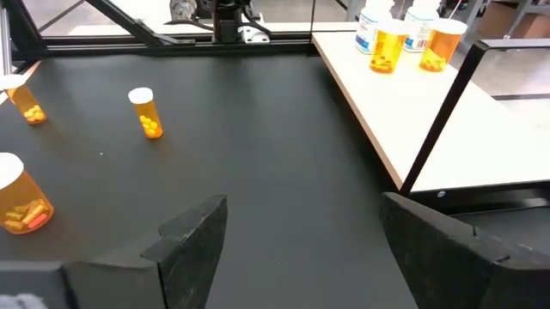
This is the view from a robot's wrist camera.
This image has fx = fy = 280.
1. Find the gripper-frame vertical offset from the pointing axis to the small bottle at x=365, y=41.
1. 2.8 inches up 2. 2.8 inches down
1. 2.8 inches up
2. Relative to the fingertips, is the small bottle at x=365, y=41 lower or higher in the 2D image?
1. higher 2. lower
1. higher
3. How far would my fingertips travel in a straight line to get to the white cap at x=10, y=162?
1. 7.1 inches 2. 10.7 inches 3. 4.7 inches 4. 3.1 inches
2. 10.7 inches
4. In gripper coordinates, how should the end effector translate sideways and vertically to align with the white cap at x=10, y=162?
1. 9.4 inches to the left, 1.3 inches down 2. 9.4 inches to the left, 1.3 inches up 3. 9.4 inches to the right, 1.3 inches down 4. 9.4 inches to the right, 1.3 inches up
1. 9.4 inches to the left, 1.3 inches down
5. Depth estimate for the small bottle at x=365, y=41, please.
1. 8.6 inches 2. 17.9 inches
2. 17.9 inches
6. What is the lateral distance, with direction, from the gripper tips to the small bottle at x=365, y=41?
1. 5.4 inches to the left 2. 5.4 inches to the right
2. 5.4 inches to the right
